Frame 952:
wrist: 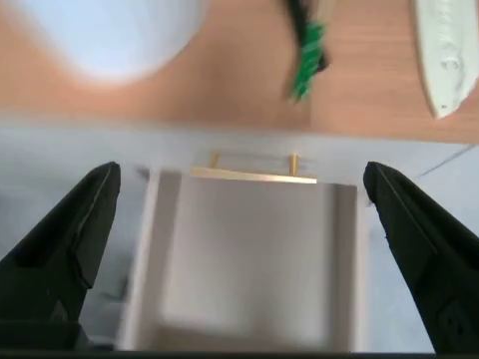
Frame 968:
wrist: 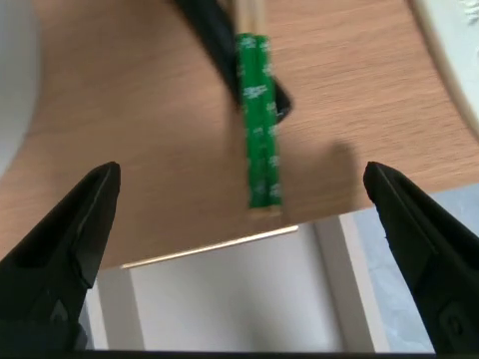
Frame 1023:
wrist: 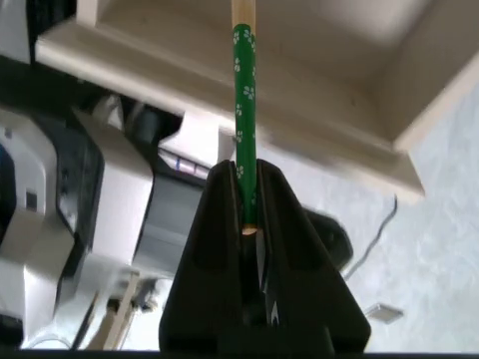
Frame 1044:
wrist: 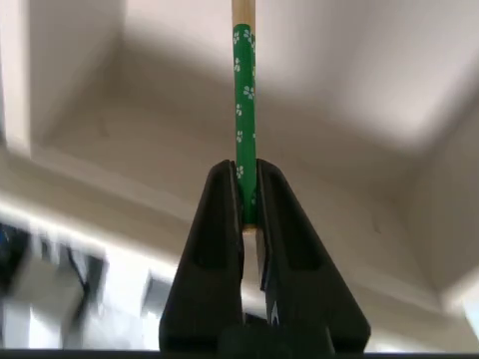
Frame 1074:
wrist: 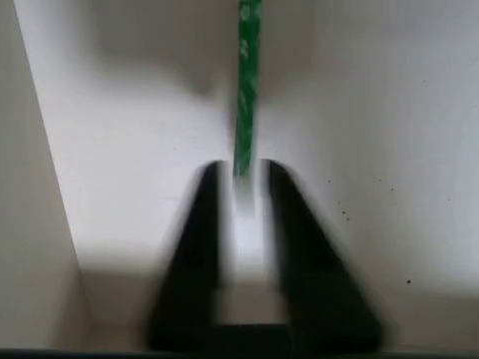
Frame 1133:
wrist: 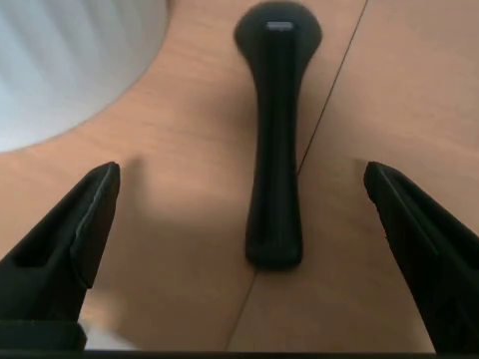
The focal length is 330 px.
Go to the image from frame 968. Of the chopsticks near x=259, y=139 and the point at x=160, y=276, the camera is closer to the chopsticks near x=259, y=139.
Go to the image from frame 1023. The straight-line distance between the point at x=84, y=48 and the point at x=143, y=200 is 6.0 inches.
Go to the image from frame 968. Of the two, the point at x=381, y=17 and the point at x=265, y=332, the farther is the point at x=265, y=332.
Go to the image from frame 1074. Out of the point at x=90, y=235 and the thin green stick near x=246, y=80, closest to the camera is the thin green stick near x=246, y=80.
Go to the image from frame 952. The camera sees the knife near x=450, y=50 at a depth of 9.7 inches.
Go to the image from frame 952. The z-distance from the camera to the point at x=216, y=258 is 25.3 inches.
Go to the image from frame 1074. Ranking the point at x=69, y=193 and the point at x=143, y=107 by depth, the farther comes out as the point at x=69, y=193.
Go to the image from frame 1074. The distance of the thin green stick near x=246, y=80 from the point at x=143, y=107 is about 2.2 inches.
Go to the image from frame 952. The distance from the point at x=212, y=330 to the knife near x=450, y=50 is 22.4 inches.
